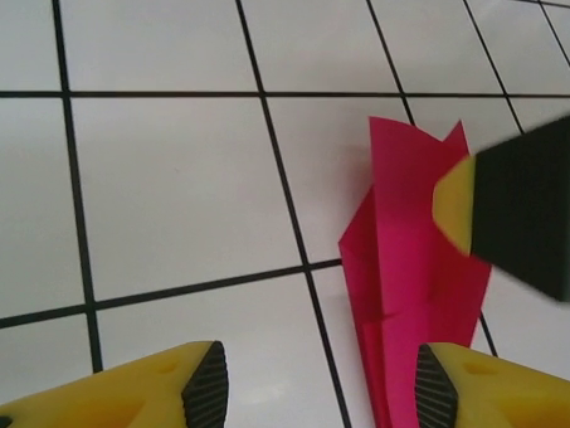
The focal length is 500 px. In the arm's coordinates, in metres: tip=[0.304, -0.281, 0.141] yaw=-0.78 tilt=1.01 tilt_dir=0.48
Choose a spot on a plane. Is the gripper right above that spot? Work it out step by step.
Plane: pixel (412, 271)
Spot straight below the gripper: (174, 403)
Error right in the image: about 0.104 m
Error up in the image: about 0.064 m
Image right, in the arm's axes = (cos(yaw), sin(yaw)) = (cos(-0.78), sin(-0.78)) = (0.711, -0.703)
Image up, in the arm's axes = (-sin(yaw), cos(yaw)) = (0.703, 0.711)
Move = error right * image right + error up * image up = 0.104 * (0.711, -0.703) + 0.064 * (0.703, 0.711) = (0.119, -0.028) m
Target = tip + move = (0.304, -0.281) + (0.119, -0.028) = (0.423, -0.309) m
Length of the move = sqrt(0.119^2 + (-0.028)^2) = 0.122 m
Lined up (within 0.02 m)? 0.122 >= 0.02, so no
